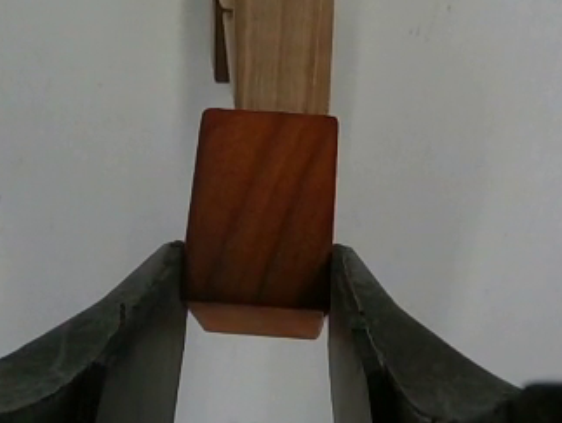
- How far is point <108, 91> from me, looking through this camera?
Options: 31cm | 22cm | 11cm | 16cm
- 31cm
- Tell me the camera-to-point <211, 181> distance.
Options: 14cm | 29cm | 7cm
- 14cm
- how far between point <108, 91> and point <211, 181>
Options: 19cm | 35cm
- 19cm
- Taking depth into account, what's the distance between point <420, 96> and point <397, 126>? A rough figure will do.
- 2cm.
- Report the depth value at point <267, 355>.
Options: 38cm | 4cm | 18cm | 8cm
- 38cm
